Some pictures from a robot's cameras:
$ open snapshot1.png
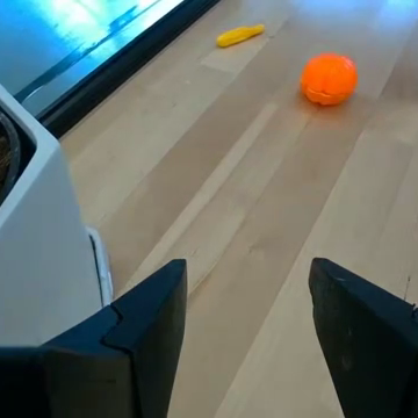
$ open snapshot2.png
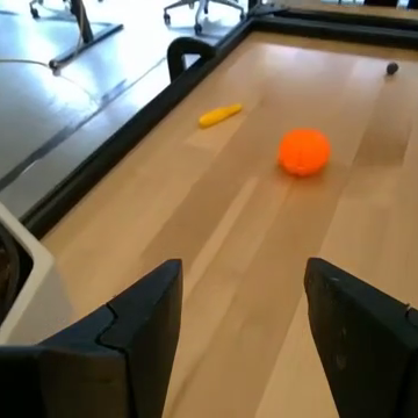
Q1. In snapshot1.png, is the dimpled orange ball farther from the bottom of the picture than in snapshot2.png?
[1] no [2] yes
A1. [2]

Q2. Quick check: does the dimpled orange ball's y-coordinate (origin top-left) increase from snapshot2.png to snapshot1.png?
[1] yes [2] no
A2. [2]

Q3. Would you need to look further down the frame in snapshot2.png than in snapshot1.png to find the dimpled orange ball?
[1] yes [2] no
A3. [1]

